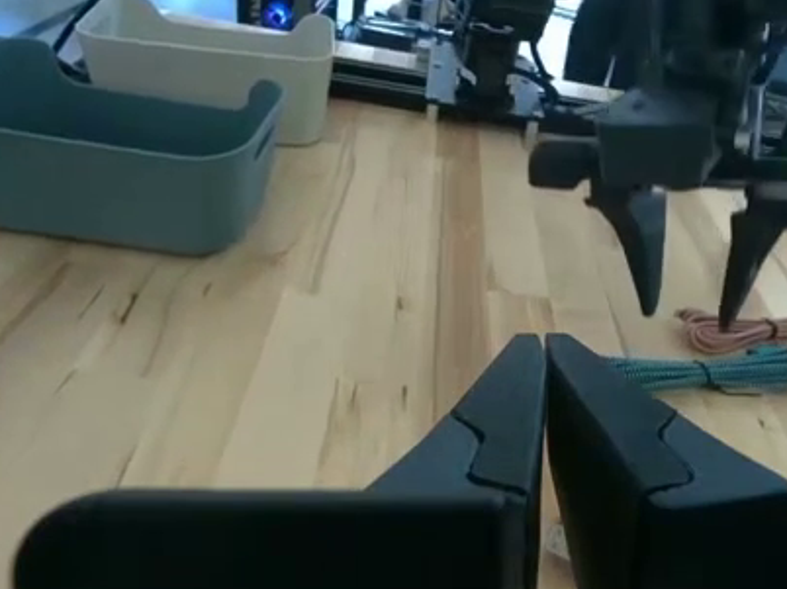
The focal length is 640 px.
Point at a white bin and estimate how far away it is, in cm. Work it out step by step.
Location: (194, 61)
Edges: (82, 52), (326, 82)
Size in the image = √((326 - 82)² + (82 - 52)²) = 246 px
Actual size ≈ 18.1 cm
Distance from the camera = focal length · actual size / size in the image = 640 · 18.1 / 246 = 47.1 cm
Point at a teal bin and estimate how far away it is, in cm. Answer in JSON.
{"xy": [63, 159], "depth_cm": 35.4}
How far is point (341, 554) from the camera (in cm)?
3.5
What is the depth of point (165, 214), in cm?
38.4
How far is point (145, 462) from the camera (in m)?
0.290
